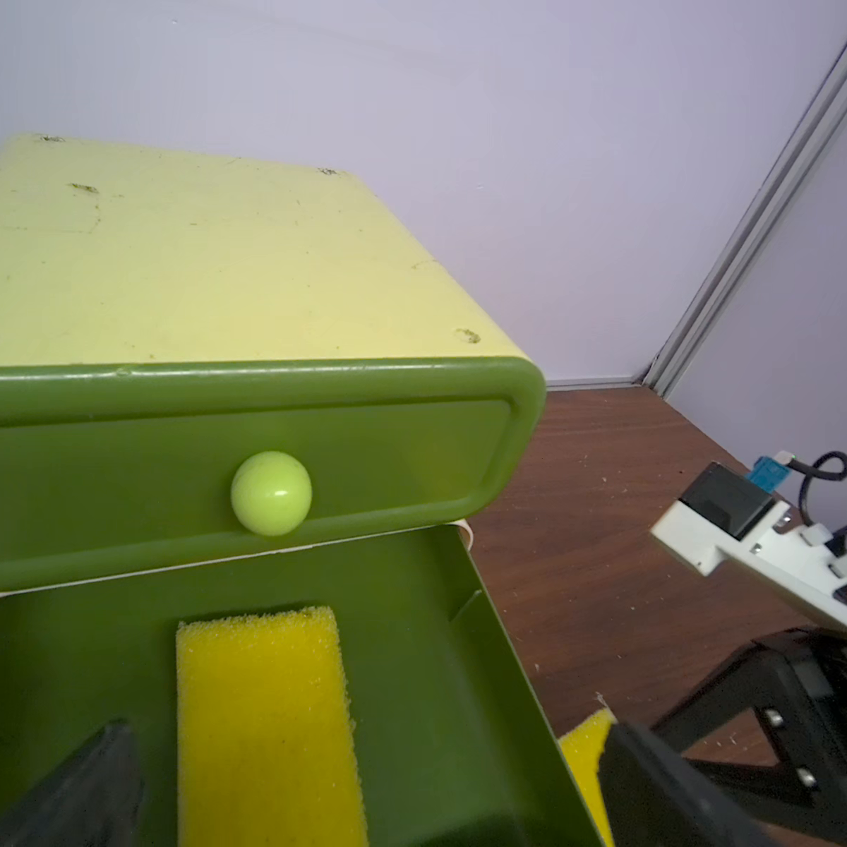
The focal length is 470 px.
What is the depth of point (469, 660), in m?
0.224
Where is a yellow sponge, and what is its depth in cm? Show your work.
Pixel: (269, 786)
Edge pixels: (178, 728), (352, 726)
Span in pixels = √((352 - 178)² + (728 - 726)²) = 174 px
True span ≈ 6.5 cm
Distance from the camera = focal length × true span / span in pixels = 470 × 6.5 / 174 = 17.6 cm
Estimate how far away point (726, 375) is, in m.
0.627
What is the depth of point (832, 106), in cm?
49.5
